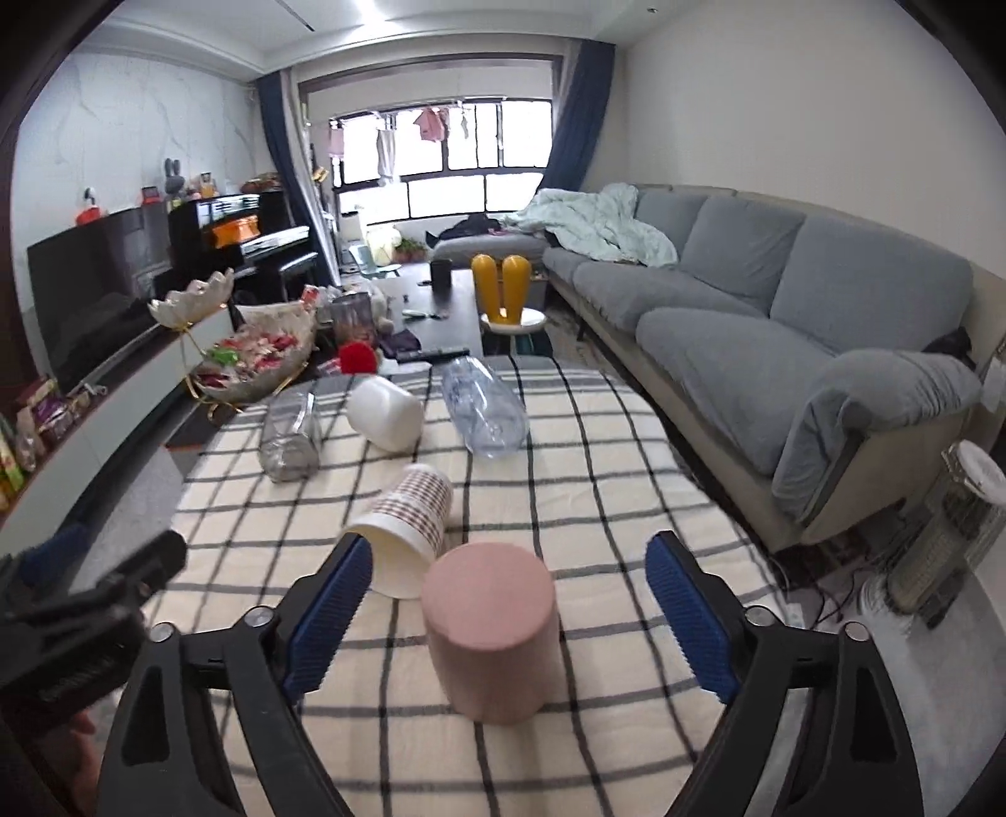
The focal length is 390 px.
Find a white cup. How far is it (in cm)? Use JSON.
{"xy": [387, 415], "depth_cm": 37.8}
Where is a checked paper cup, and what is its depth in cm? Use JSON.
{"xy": [403, 535], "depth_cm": 23.2}
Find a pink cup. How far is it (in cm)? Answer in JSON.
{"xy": [491, 635], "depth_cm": 13.8}
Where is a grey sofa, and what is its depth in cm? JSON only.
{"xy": [786, 327], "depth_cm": 106.1}
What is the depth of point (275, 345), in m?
0.680
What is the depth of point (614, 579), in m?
0.274
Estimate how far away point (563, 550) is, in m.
0.301
